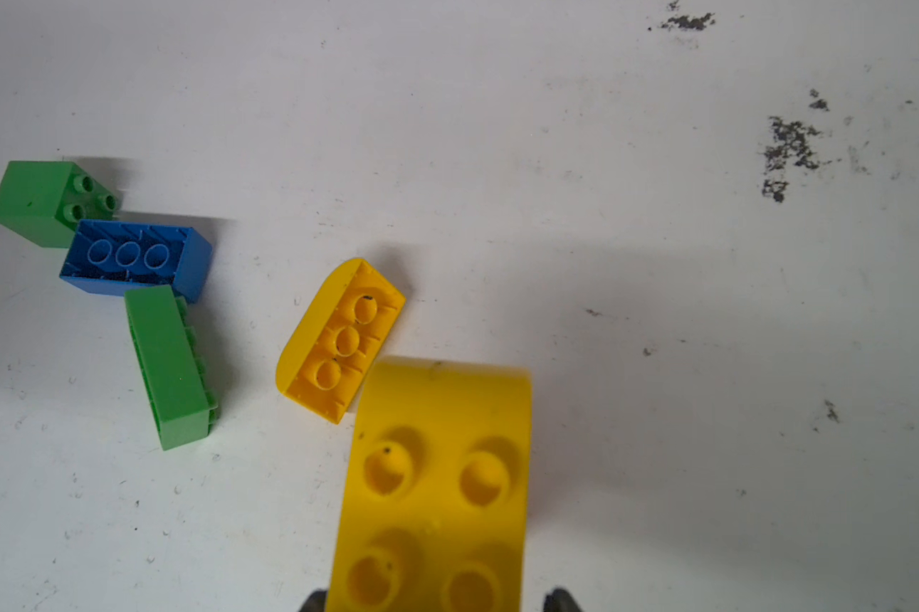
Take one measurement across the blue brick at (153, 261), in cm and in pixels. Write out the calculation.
Real size: about 7.1 cm
Edges: (67, 253), (208, 267)
Size in pixels = sqrt((208 - 67)^2 + (267 - 253)^2) = 142 px
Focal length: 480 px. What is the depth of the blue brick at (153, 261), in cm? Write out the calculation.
Depth = focal length * real size / size in pixels = 480 * 7.1 / 142 = 24.0 cm
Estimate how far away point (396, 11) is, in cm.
29.8
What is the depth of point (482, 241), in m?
0.245
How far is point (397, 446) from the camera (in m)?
0.087
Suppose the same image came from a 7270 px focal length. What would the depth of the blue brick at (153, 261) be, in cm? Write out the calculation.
Depth = focal length * real size / size in pixels = 7270 * 7.1 / 142 = 363.5 cm
